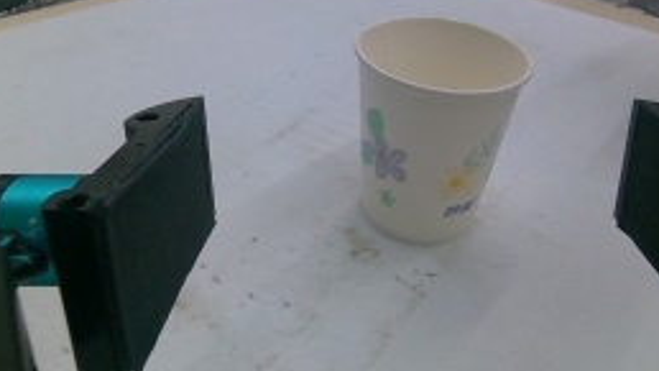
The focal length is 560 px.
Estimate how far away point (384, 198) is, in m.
0.238
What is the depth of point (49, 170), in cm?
26.8
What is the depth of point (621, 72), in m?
0.428
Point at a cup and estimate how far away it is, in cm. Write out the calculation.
Location: (445, 72)
Edge pixels: (443, 21), (443, 241)
Apparent size = 241 - 21 = 220 px
Actual size ≈ 9.8 cm
Depth = focal length * actual size / apparent size = 560 * 9.8 / 220 = 24.9 cm
